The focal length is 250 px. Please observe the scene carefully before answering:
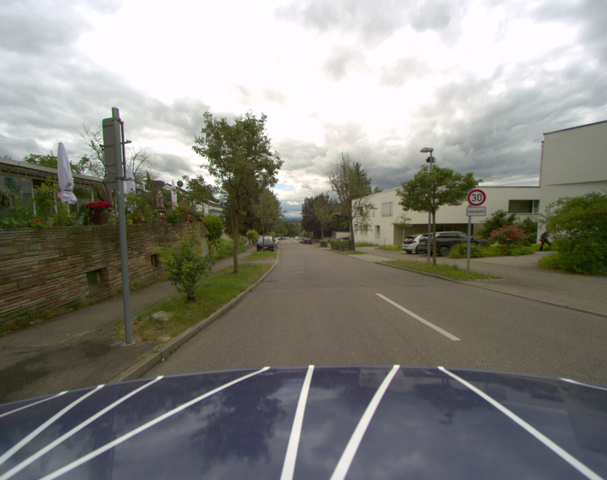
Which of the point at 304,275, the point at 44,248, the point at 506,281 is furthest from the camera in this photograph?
the point at 304,275

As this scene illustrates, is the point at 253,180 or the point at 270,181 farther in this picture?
the point at 270,181

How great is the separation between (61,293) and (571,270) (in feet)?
49.4

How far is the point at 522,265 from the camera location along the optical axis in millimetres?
11477

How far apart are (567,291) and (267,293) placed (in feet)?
27.5

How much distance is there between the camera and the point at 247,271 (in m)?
11.4

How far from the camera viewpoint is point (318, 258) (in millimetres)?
18330

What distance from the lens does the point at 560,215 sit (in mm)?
9320

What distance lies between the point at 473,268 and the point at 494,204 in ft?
86.0

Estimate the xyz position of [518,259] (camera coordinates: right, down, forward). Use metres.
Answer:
(11.88, 1.08, 13.49)

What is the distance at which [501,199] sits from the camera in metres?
31.3

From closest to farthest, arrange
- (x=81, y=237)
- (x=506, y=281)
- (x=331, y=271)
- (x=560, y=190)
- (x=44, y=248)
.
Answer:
(x=44, y=248), (x=81, y=237), (x=506, y=281), (x=331, y=271), (x=560, y=190)

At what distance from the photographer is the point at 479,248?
48.8ft

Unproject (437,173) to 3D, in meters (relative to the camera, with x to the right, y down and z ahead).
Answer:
(5.18, -2.55, 9.53)

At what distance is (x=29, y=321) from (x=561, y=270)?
15.5 metres

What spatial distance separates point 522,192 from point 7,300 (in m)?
43.3

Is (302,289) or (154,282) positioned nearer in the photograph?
(302,289)

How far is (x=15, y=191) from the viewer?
9935mm

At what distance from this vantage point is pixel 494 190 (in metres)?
31.0

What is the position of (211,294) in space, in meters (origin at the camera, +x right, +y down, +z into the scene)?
(-2.35, 1.41, 6.59)

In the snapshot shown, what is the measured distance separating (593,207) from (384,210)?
93.6 feet

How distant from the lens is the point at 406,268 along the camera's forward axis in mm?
11331

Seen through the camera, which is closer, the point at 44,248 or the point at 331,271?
the point at 44,248
